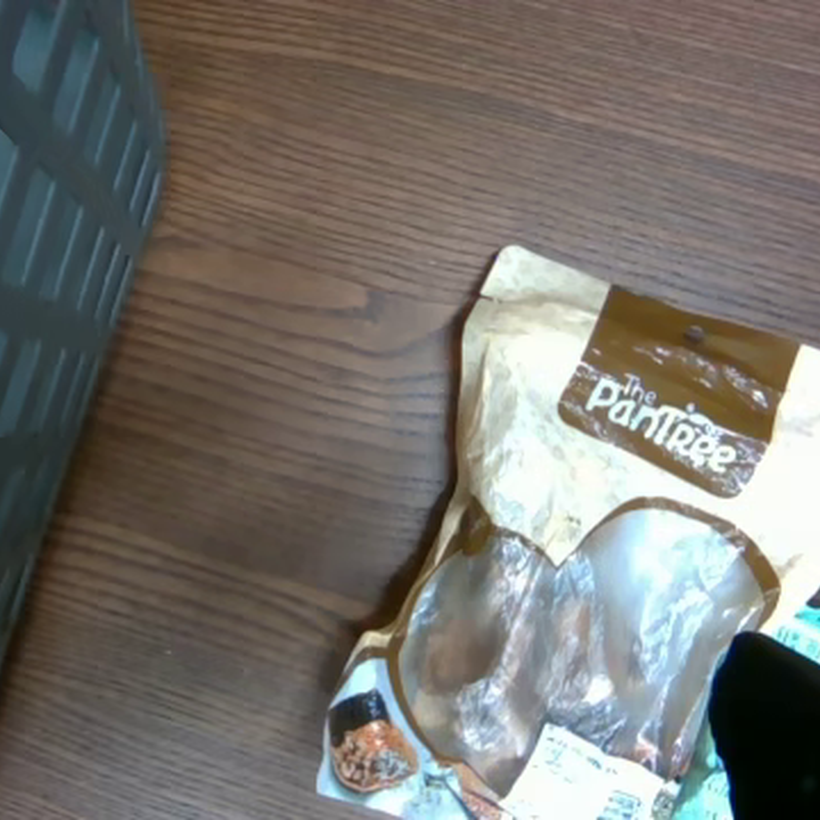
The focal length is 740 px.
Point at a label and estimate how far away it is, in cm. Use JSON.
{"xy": [677, 383], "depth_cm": 26.1}
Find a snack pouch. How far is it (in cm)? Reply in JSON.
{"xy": [684, 452], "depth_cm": 25.9}
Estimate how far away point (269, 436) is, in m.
0.302
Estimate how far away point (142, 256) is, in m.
0.299
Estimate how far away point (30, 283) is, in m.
0.192
